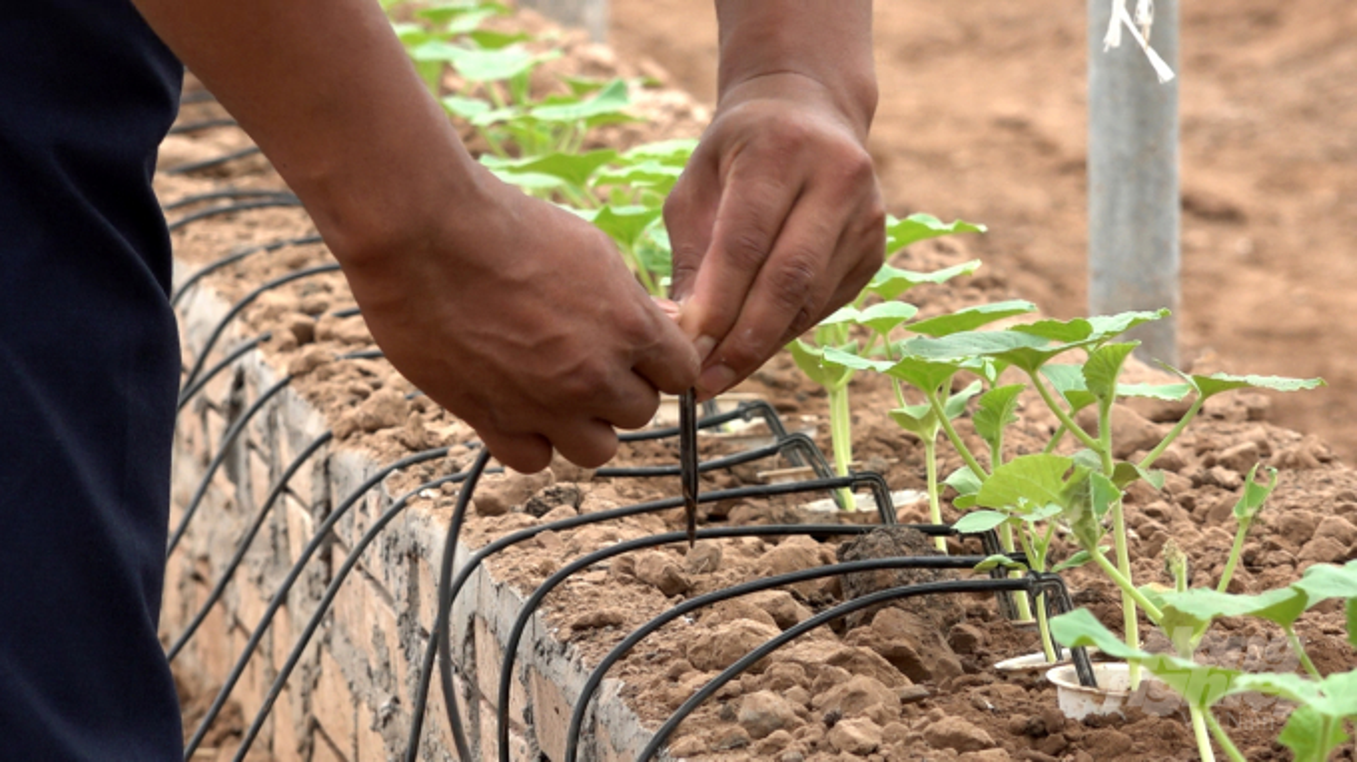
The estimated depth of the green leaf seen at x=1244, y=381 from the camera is 82.0 cm.
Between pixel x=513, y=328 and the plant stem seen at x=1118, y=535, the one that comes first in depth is pixel x=513, y=328.
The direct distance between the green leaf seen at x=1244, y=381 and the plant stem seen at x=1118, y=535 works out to 7.6 cm.
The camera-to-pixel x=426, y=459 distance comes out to 114.6 cm.
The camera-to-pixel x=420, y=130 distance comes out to 68.8 cm.
